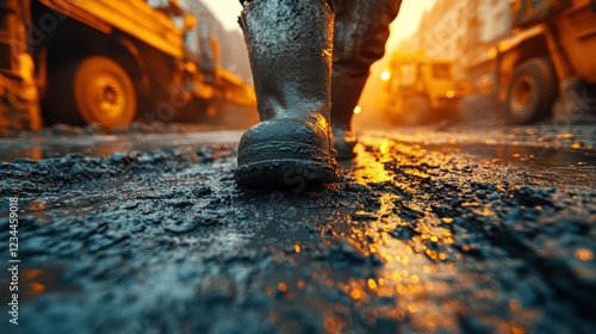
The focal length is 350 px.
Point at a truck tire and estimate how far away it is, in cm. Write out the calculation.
Location: (92, 93)
Opposite edges: (48, 92), (136, 96)
Size in the image = sqrt((136 - 48)^2 + (96 - 92)^2) = 88 px
Real size ≈ 105.0 cm
Distance = focal length * real size / size in the image = 350 * 105.0 / 88 = 417.6 cm
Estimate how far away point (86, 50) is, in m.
4.334
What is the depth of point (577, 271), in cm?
96.5
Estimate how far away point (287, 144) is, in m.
1.298
